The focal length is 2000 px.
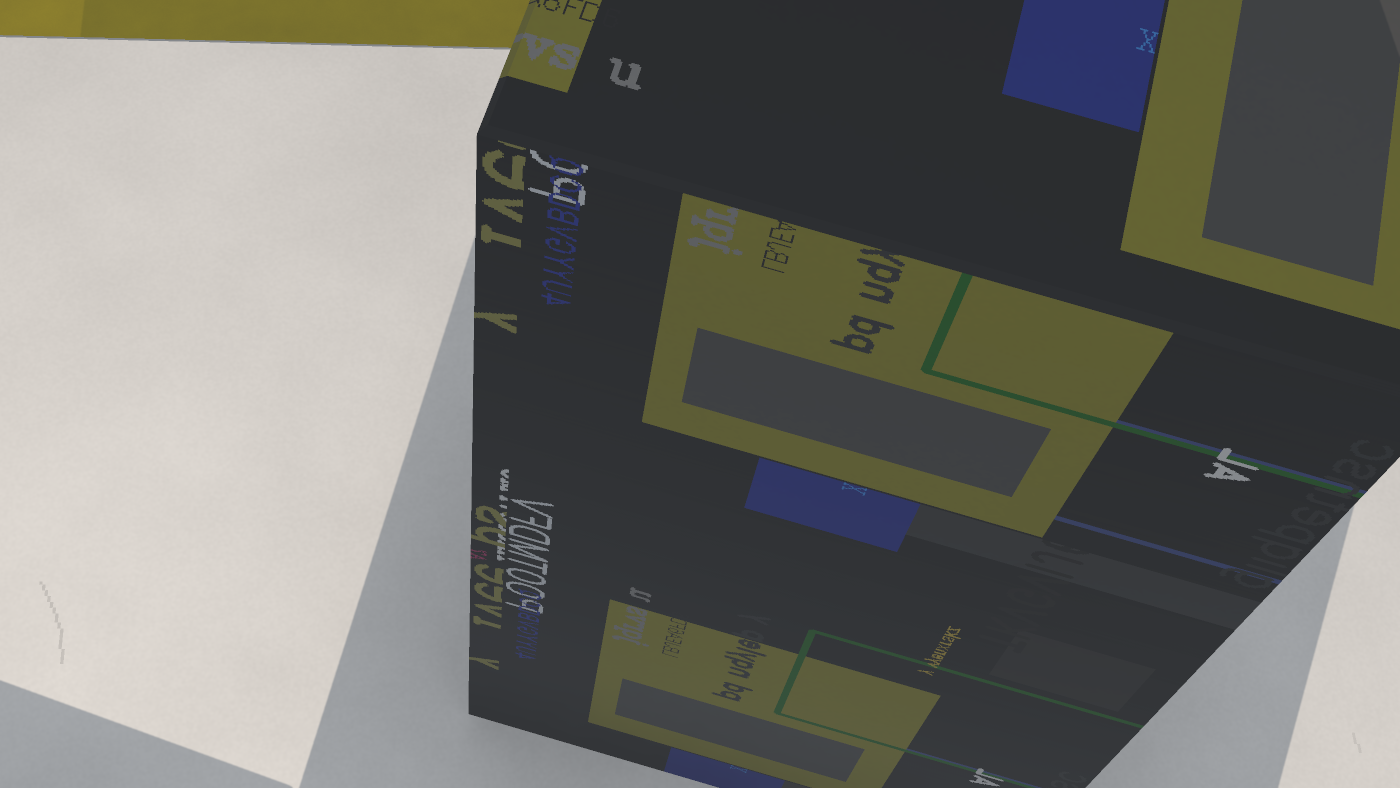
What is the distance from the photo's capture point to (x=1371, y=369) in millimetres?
181

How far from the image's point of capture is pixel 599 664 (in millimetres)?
293

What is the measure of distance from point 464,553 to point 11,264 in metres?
0.099

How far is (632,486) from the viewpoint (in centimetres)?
23.9

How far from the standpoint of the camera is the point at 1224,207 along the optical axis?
18.8 cm

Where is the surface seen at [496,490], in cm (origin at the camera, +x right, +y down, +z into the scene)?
(-2.5, 1.2, 25.0)

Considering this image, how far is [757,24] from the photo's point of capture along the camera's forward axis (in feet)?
0.631

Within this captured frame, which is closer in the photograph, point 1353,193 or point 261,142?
point 1353,193

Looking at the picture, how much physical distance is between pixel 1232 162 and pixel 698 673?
0.125m

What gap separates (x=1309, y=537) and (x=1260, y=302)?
0.035 meters

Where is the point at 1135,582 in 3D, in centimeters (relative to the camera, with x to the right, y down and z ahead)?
(4.9, 2.1, 22.6)

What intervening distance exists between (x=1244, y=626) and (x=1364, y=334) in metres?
0.179

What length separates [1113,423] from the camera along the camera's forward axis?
0.650 ft

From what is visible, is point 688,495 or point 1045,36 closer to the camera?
point 1045,36

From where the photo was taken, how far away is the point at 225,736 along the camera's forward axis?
32.4cm

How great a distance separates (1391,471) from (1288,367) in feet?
0.667

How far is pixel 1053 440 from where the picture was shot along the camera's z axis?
204 mm

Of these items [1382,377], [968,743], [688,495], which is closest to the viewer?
[1382,377]

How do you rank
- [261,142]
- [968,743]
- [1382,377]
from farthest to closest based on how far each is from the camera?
1. [261,142]
2. [968,743]
3. [1382,377]

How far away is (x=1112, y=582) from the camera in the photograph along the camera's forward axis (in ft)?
0.747

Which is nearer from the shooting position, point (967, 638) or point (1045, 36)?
point (1045, 36)

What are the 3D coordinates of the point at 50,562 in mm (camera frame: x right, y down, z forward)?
(-108, 28, 334)

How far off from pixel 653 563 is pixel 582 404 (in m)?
0.039
